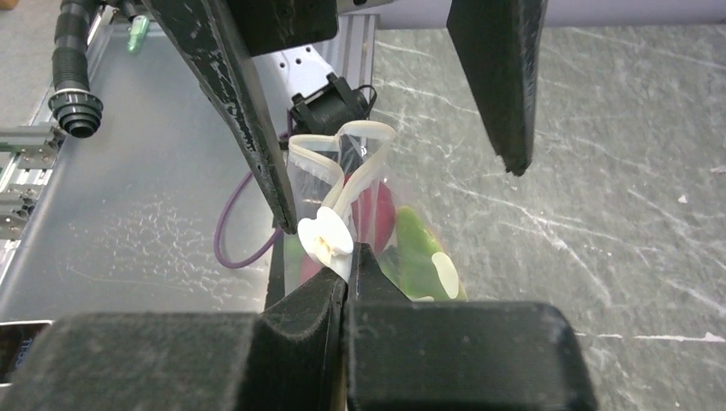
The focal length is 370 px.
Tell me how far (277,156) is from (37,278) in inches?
23.88

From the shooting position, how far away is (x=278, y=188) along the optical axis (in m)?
0.12

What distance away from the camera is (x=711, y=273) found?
45.9cm

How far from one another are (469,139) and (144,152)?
511 millimetres

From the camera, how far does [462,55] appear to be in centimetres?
14.7

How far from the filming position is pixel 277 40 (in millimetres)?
148

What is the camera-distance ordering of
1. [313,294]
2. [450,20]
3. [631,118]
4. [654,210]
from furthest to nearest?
[631,118] > [654,210] > [450,20] > [313,294]

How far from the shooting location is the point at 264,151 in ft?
0.36

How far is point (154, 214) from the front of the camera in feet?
1.78

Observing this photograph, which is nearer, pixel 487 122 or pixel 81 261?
pixel 487 122

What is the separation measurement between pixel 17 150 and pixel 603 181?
910 mm

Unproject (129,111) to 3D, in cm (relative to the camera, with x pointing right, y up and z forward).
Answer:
(-40.8, 15.6, 62.5)

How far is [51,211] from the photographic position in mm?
561

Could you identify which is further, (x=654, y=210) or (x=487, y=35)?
(x=654, y=210)

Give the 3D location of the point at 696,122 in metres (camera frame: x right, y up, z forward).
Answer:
(0.483, 0.120, 0.543)

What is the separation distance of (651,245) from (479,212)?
8.71 inches

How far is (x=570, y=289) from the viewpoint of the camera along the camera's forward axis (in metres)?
0.46

